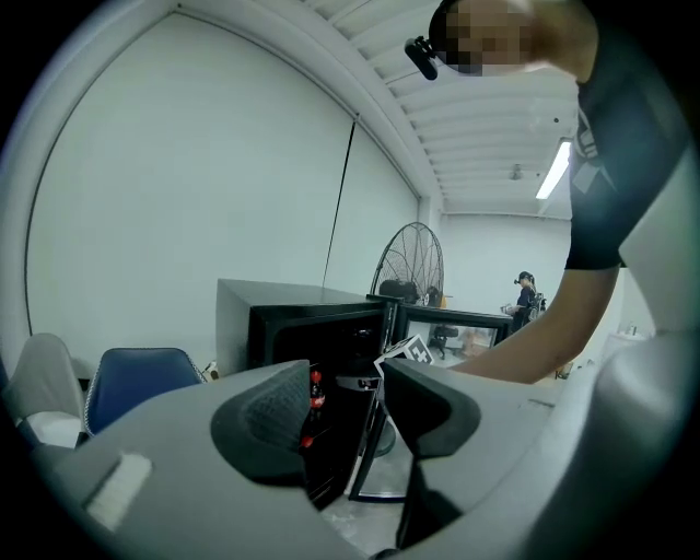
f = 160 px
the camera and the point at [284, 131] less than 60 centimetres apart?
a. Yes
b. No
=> b.
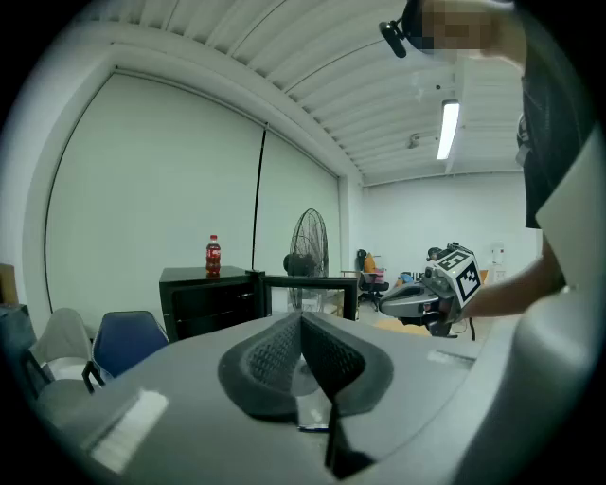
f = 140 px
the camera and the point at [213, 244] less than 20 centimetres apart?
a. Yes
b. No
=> b.
